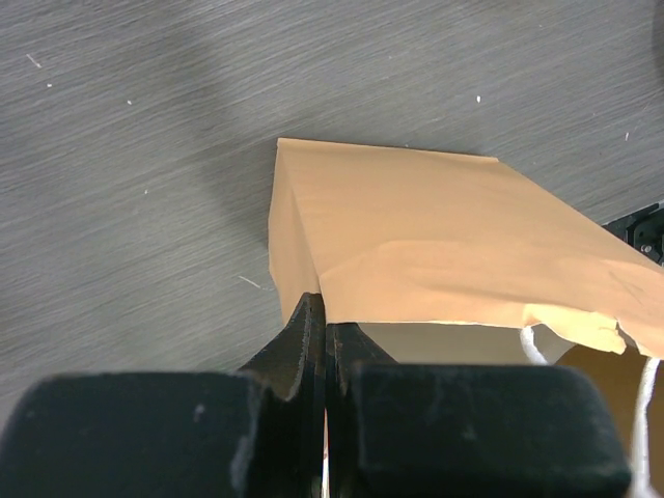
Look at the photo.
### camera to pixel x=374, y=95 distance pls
Its depth is about 14.2 inches.

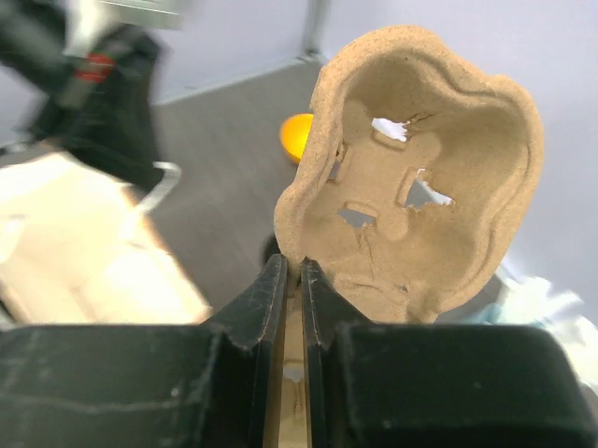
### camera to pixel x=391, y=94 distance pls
Its depth is about 5.7 inches.

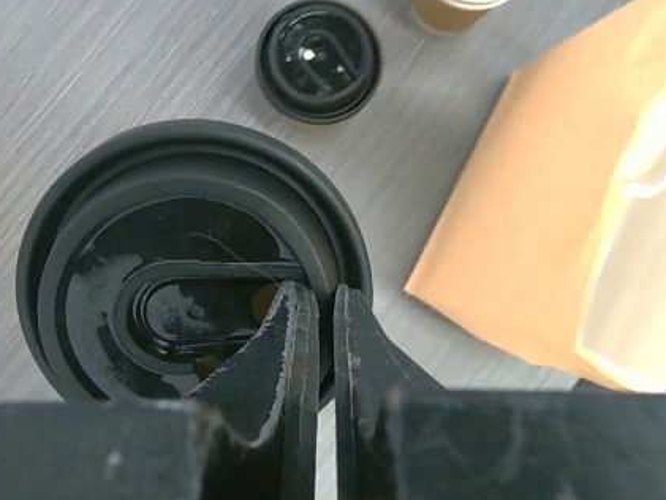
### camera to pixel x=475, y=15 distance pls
Its depth is about 18.0 inches.

